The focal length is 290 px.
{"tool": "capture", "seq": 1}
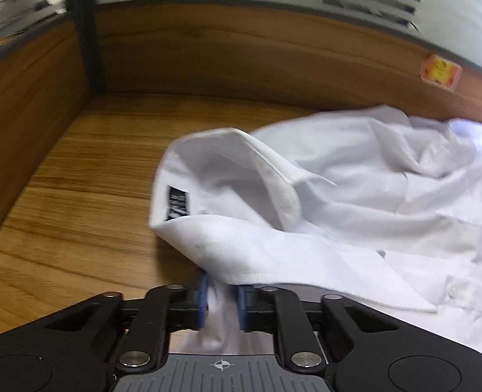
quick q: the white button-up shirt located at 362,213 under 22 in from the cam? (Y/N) Y
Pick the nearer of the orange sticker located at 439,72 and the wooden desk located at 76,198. wooden desk
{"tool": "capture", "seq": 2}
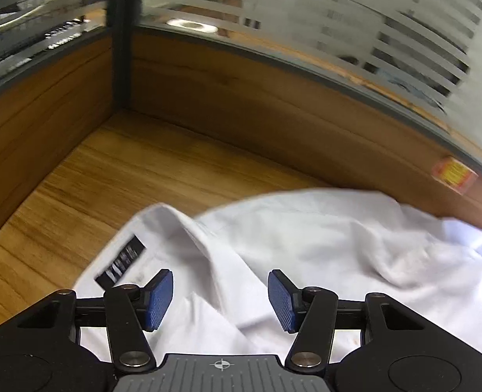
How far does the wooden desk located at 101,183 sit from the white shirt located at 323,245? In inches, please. 8.7
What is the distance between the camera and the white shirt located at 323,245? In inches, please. 9.5
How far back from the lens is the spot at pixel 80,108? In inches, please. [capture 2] 12.0
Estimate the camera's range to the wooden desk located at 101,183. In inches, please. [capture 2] 10.8
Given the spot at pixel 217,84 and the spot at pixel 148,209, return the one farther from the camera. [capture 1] spot at pixel 217,84
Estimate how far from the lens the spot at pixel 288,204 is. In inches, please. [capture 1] 7.9
